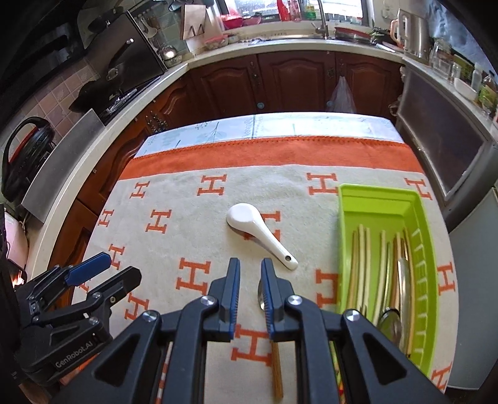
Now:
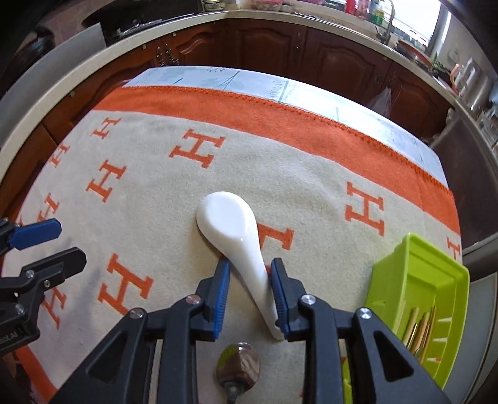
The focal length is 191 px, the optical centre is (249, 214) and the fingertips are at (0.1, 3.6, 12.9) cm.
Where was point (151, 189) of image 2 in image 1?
[194, 216]
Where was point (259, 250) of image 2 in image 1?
[265, 225]
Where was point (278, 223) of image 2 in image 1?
[270, 210]
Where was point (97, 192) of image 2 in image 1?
[155, 229]
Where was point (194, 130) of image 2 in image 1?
[206, 175]
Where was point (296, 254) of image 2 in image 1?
[284, 221]
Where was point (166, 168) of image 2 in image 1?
[198, 202]
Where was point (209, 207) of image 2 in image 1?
[232, 213]
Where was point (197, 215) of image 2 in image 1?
[227, 220]
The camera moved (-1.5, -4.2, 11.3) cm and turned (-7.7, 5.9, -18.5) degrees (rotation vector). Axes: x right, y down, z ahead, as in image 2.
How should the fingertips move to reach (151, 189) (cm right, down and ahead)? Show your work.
In image 1: (194, 216)
Lens distortion: too large to triangulate
Depth by eye ≈ 15.6 cm
Right of the camera ≈ -9.0 cm
Down from the camera ≈ -2.3 cm
From the fingertips = (right, down, depth) − fingertips = (-9.0, -2.3, 15.6) − (0.1, 3.6, 12.9) = (-9.1, -5.9, 2.7) cm
If I closed now, would that point be between the fingertips? no
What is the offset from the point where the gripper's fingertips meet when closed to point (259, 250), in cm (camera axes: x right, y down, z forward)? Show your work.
In image 1: (265, 225)
Lens distortion: small
Without the rotation = (265, 225) rotated by (7.7, -5.9, 18.5) degrees = (245, 201)
Parallax in y = 201 − 250 = -49 px
Pixels from centre = 201 − 214 = -13 px
Depth = (focal length × move down − pixels from centre × move ahead) / parallax = (191 × (-4.2) − (-13) × 11.3) / (-49) = (-802.2 − (-146.9)) / (-49) = -655.3 / (-49) = 13.4 cm
Right of the camera = (x − centre x) × depth / focal length = (259 − 249) × 13.4 / 191 = 0.7 cm
Down from the camera = (y − centre y) × depth / focal length = (250 − 214) × 13.4 / 191 = 2.5 cm
From the fingertips = (right, down, depth) − fingertips = (0.7, 2.5, 13.4) − (0.1, 3.6, 12.9) = (0.6, -1.1, 0.5) cm
If I closed now, would that point be between the fingertips? maybe
